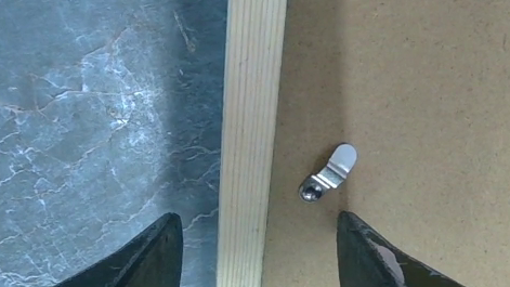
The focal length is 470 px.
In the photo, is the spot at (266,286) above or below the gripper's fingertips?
below

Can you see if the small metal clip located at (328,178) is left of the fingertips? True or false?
false

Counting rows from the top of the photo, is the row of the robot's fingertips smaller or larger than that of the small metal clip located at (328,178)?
larger

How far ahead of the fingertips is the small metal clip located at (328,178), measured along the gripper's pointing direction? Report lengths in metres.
0.013

